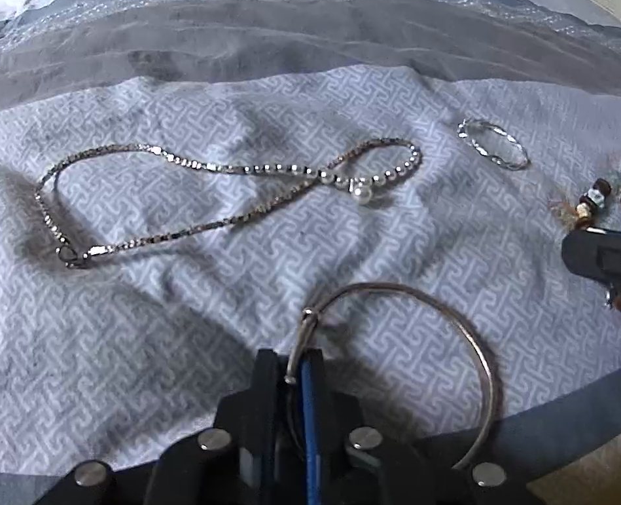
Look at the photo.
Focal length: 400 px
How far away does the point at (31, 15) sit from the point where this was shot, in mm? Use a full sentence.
From the lens, the point at (31, 15) is about 284 mm away.
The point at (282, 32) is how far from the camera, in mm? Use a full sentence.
The camera sees the point at (282, 32) at a depth of 234 mm.
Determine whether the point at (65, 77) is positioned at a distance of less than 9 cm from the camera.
No
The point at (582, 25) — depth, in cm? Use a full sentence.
The estimated depth of the point at (582, 25) from the camera is 39.9 cm.
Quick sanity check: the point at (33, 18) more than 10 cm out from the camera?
Yes
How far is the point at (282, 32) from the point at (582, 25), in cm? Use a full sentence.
Measured in 3D, the distance from the point at (282, 32) to the point at (582, 25) is 46.6 cm.
